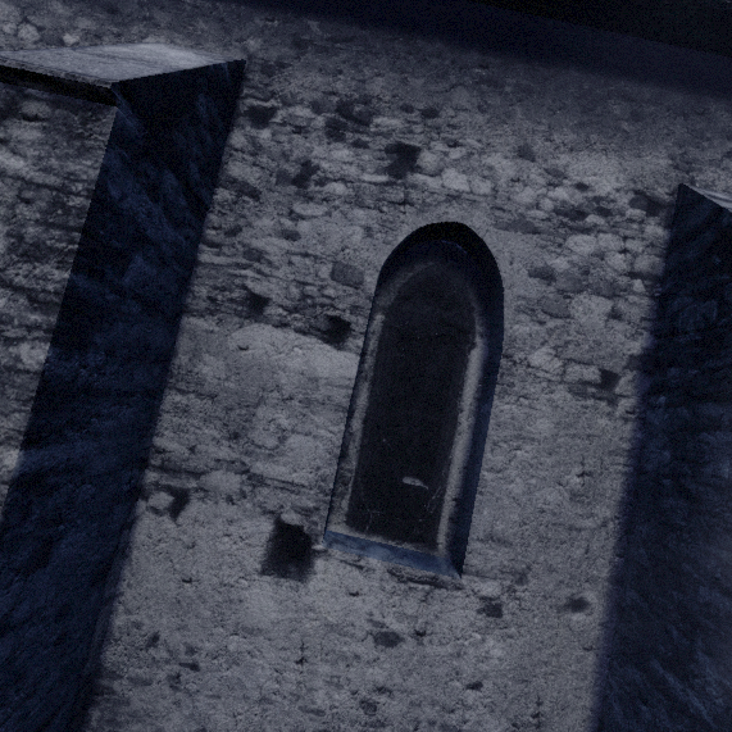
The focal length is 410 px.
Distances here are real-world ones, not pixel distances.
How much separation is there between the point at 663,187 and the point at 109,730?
5896mm

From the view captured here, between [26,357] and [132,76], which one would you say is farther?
[132,76]

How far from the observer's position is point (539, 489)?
3089 mm

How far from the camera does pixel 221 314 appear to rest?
3204 mm

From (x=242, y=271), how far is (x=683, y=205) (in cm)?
346

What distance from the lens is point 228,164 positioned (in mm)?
3315

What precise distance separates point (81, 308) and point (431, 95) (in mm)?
3012

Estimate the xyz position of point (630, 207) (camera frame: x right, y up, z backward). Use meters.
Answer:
(2.11, 1.27, -3.29)

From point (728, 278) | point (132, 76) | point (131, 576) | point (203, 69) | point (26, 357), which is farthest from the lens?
point (131, 576)

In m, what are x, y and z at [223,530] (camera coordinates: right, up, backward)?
(-1.07, -1.23, -3.06)

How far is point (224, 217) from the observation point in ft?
10.7

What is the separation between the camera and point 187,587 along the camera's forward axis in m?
3.02

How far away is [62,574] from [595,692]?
3.71m

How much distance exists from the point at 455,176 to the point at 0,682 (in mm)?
4236

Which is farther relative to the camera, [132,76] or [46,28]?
[46,28]

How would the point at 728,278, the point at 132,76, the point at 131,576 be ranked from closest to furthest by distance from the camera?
1. the point at 132,76
2. the point at 728,278
3. the point at 131,576

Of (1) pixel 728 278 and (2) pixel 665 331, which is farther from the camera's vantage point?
(2) pixel 665 331

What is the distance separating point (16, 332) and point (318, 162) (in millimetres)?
2370

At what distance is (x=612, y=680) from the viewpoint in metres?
2.90

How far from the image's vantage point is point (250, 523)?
306cm

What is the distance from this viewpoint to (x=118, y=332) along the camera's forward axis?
2.47 m

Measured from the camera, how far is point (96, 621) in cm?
283

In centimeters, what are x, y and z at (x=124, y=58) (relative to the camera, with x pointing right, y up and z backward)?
(-147, 187, -256)
